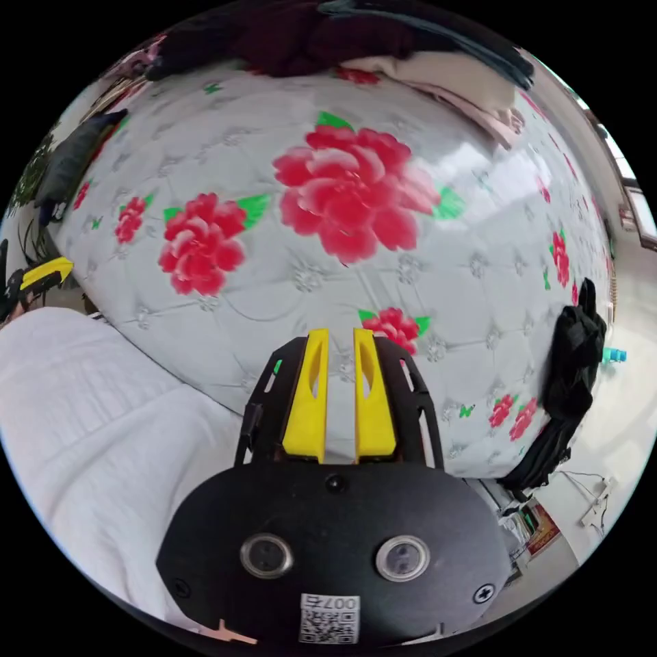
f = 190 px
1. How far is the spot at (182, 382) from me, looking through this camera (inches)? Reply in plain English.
Somewhere near 9.4 inches.
